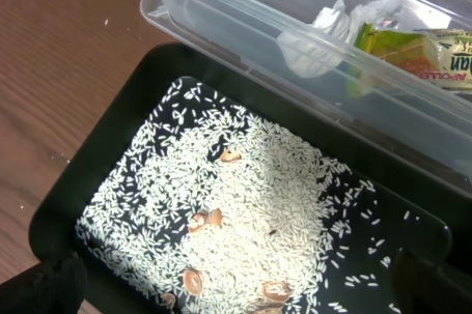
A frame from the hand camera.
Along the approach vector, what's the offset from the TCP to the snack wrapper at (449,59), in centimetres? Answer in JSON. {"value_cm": 18.3}
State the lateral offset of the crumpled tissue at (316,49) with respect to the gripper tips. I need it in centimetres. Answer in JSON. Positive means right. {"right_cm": 4.7}
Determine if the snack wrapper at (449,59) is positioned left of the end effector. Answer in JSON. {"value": false}
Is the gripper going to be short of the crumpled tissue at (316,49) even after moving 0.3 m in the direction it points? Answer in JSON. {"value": false}
